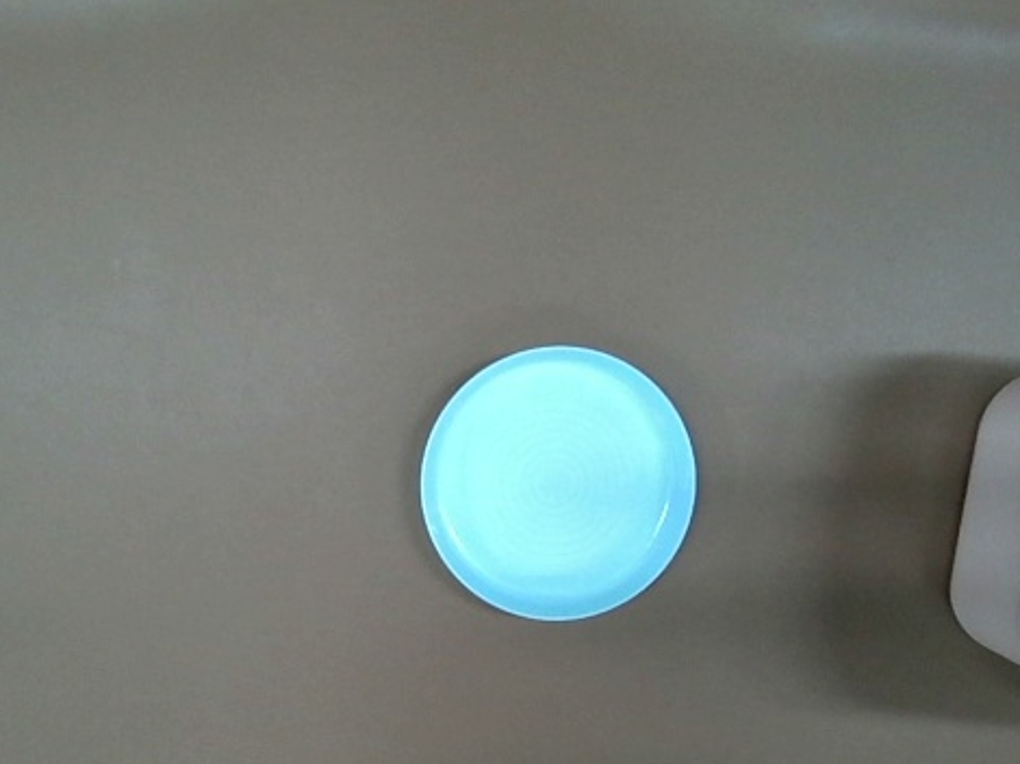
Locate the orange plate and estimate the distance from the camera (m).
No orange plate in this image.
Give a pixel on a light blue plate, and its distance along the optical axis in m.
(x=558, y=482), 0.584 metres
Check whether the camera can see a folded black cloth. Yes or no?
No.
